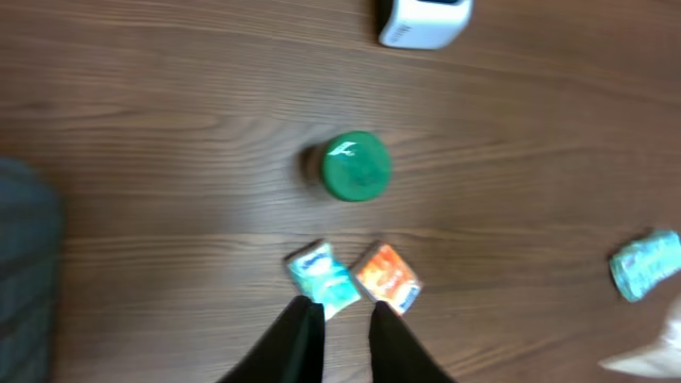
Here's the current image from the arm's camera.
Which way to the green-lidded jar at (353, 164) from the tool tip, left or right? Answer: right
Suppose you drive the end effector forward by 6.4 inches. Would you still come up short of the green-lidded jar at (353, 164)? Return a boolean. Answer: true
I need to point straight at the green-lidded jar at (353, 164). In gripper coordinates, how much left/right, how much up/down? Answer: right 0.4 inches / down 1.7 inches
